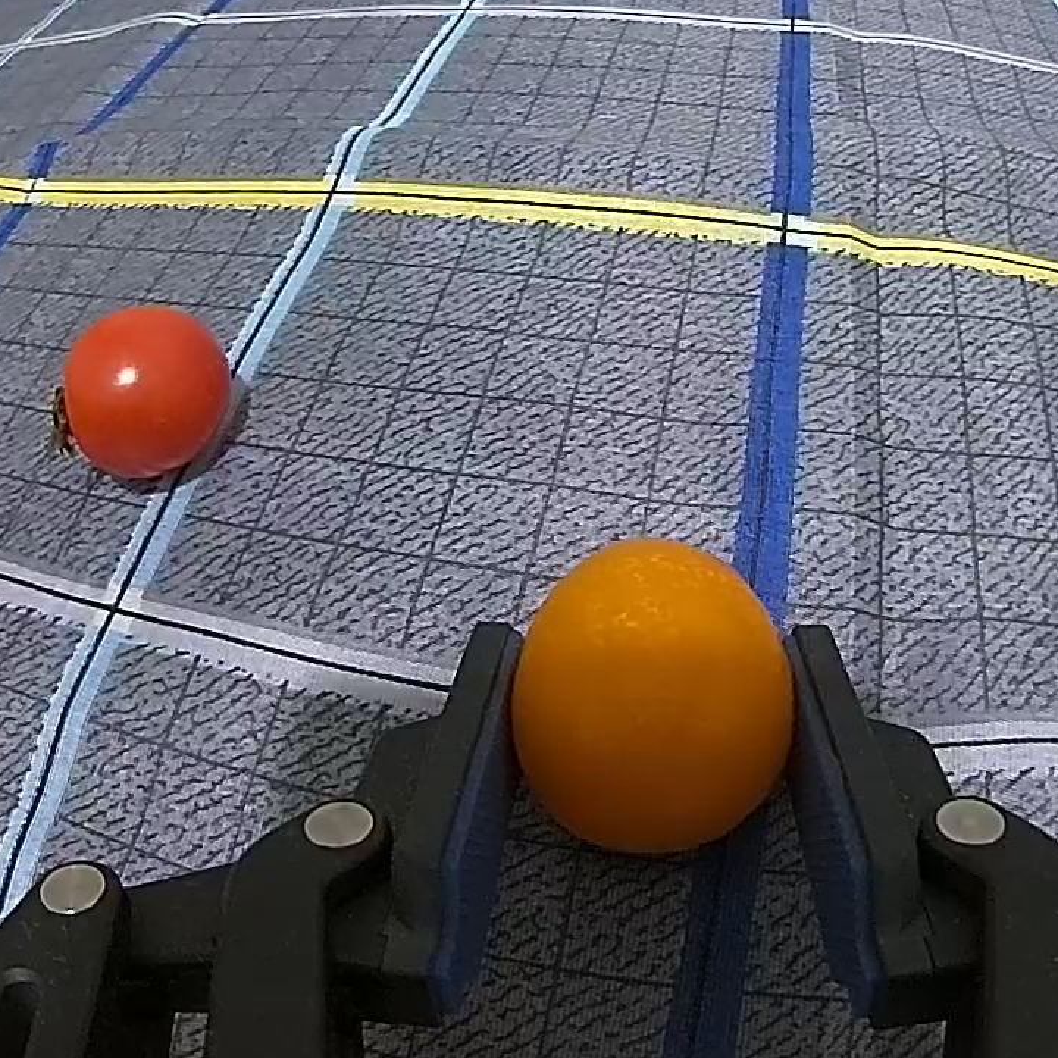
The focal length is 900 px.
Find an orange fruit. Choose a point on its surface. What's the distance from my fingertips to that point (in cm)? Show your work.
Where the fingertips would meet: pixel (651, 670), depth ≈ 12.9 cm
Orange fruit: pixel (648, 675), depth ≈ 9.4 cm
Forward = object depth − fingertip depth = 9.4 − 12.9 = -3.5 cm
Right of the fingertips ≈ -0.1 cm
Down from the fingertips ≈ -0.9 cm
Total distance = √(forward² + right² + down²) = √((-3.5)² + (-0.1)² + (-0.9)²) = 3.6 cm
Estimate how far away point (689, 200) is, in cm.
19.6
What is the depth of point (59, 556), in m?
0.137
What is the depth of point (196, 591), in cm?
13.4
